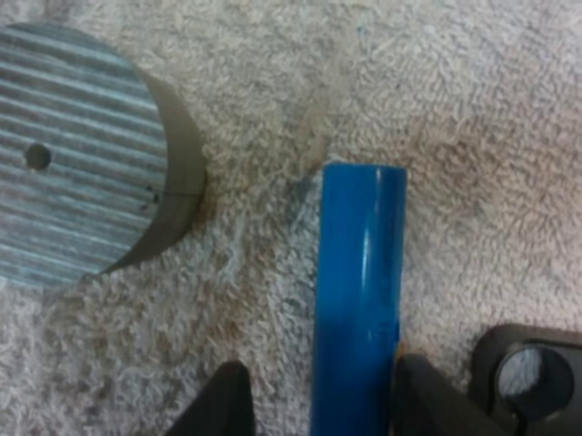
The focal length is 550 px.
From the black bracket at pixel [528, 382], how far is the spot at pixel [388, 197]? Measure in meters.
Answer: Around 0.052 meters, point to point.
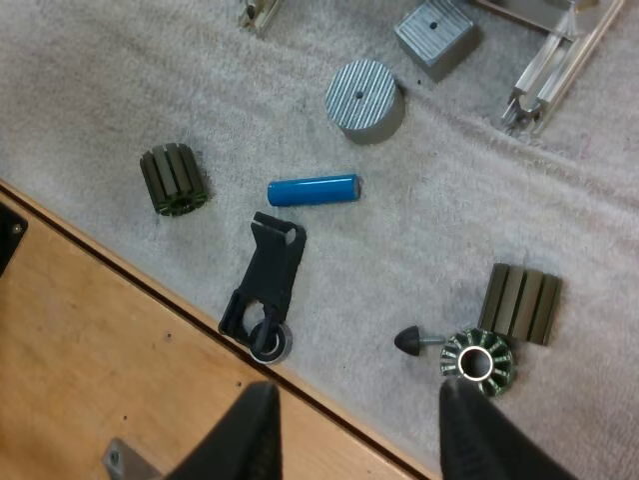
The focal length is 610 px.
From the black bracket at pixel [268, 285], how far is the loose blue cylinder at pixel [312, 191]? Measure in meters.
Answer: Around 0.072 meters, point to point.
